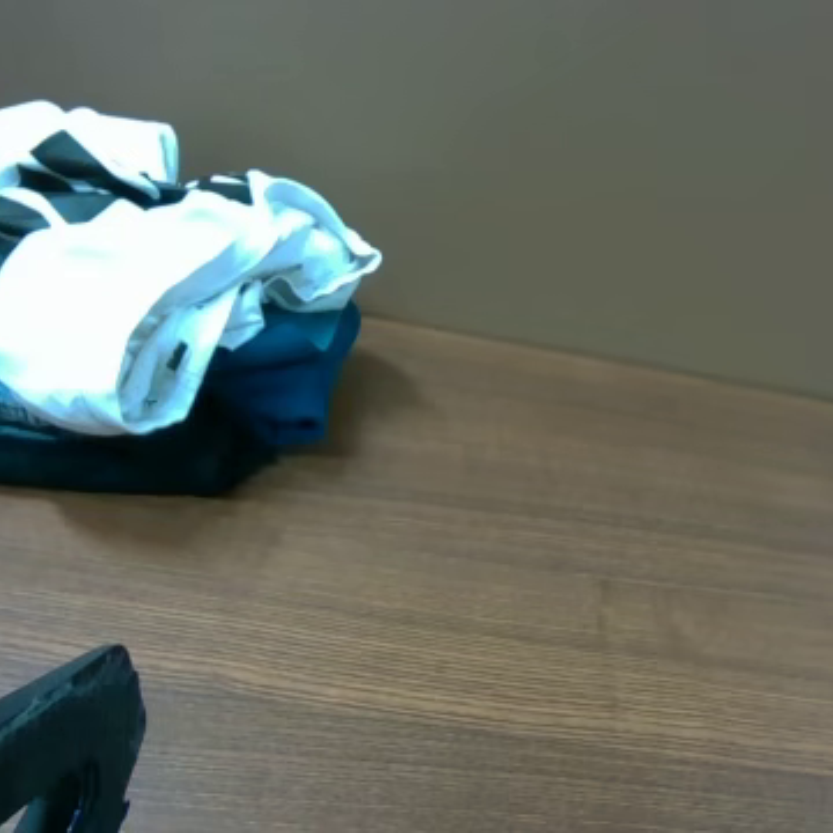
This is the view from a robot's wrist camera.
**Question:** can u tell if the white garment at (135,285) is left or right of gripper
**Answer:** left

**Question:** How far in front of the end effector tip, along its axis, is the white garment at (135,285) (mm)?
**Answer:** 251

